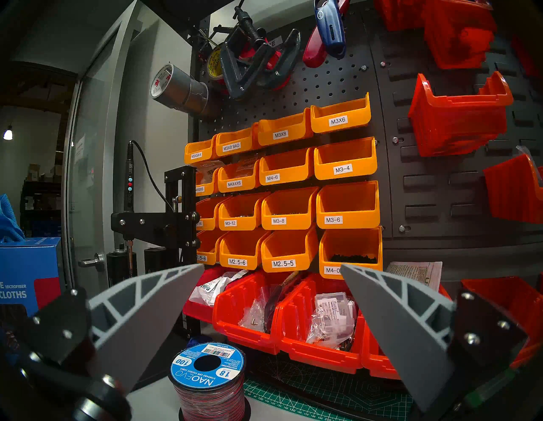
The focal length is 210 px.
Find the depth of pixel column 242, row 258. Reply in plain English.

In this image, the depth of pixel column 242, row 258 is roughly 38.4 cm.

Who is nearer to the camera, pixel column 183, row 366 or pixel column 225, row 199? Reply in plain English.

For pixel column 183, row 366 versus pixel column 225, row 199, closer to the camera is pixel column 183, row 366.

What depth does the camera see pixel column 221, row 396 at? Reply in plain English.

The scene depth at pixel column 221, row 396 is 19.8 cm.

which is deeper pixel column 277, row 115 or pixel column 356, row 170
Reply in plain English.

Seen from the camera, of pixel column 277, row 115 and pixel column 356, row 170 the further one is pixel column 277, row 115.

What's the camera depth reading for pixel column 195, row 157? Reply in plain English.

The distance between the lens and pixel column 195, row 157 is 45.1 cm.

